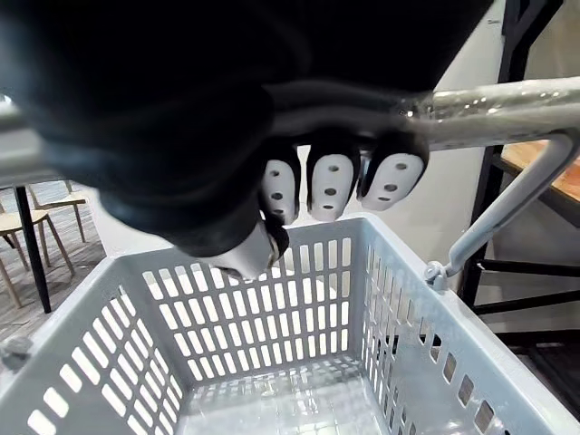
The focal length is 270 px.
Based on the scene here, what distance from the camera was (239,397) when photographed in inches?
12.91

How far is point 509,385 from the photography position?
0.367ft

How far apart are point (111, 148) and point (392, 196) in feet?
0.27

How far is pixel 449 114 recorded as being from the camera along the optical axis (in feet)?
0.28

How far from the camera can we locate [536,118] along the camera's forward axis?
8.7 centimetres

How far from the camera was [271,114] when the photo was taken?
0.205 feet

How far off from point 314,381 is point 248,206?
329 mm

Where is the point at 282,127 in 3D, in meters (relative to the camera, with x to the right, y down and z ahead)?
(0.000, -0.027, 0.072)

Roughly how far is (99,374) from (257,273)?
205 millimetres

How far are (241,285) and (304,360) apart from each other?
5.71 inches

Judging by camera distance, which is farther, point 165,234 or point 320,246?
point 320,246

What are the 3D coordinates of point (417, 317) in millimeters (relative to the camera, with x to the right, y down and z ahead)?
(92, 61, 186)

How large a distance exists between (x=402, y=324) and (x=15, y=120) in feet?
0.79

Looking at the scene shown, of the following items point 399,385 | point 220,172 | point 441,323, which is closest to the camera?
point 220,172

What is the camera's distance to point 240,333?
1.071 feet

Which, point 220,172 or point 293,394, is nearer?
point 220,172

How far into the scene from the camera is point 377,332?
0.28m

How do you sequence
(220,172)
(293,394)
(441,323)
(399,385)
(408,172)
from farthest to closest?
1. (293,394)
2. (399,385)
3. (441,323)
4. (408,172)
5. (220,172)

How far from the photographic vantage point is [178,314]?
30.6 cm

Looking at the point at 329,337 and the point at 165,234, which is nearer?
the point at 165,234

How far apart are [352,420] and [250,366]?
0.438 ft

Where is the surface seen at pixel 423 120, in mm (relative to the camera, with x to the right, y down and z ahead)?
(44, -34, 85)

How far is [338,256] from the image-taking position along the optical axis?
29.3 cm
